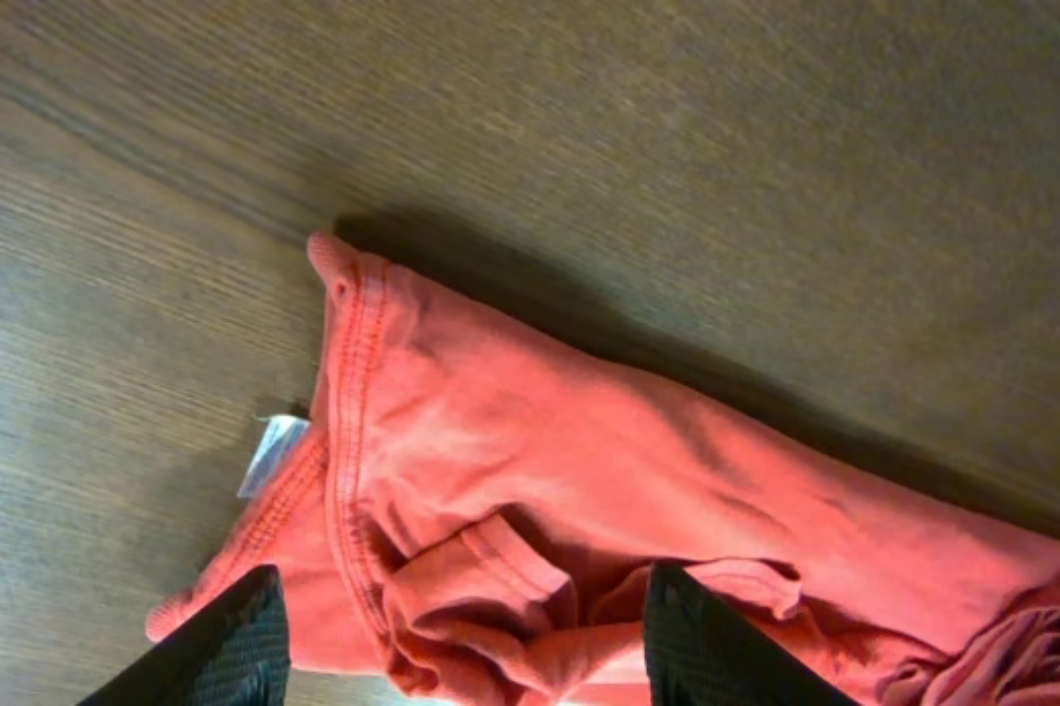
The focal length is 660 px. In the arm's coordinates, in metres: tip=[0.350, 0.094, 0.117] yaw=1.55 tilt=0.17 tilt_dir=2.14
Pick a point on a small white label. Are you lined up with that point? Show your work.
Small white label: at (286, 429)
Going straight down, the gripper lands at: (418, 358)
Offset right in the image: about -0.042 m
Offset up in the image: about -0.033 m
Image right, in the arm's axes = (cos(yaw), sin(yaw)) = (cos(1.55), sin(1.55)) = (0.021, 1.000)
Image up, in the arm's axes = (-sin(yaw), cos(yaw)) = (-1.000, 0.021)
Move = offset right * image right + offset up * image up = -0.042 * (0.021, 1.000) + (-0.033) * (-1.000, 0.021) = (0.032, -0.043) m
Goal = tip + move = (0.350, 0.094) + (0.032, -0.043) = (0.382, 0.051) m
Length of the move = sqrt(0.032^2 + (-0.043)^2) = 0.054 m
Lined up (within 0.02 m)? 0.054 >= 0.02, so no
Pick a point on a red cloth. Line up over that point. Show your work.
Red cloth: at (505, 467)
Going straight down, the gripper lands at: (418, 358)
Offset right in the image: about 0.028 m
Offset up in the image: about -0.041 m
Image right, in the arm's axes = (cos(yaw), sin(yaw)) = (cos(1.55), sin(1.55)) = (0.021, 1.000)
Image up, in the arm's axes = (-sin(yaw), cos(yaw)) = (-1.000, 0.021)
Move = offset right * image right + offset up * image up = 0.028 * (0.021, 1.000) + (-0.041) * (-1.000, 0.021) = (0.042, 0.027) m
Goal = tip + move = (0.350, 0.094) + (0.042, 0.027) = (0.392, 0.121) m
Length of the move = sqrt(0.042^2 + 0.027^2) = 0.050 m
Lined up already (within 0.02 m)? 0.050 >= 0.02, so no
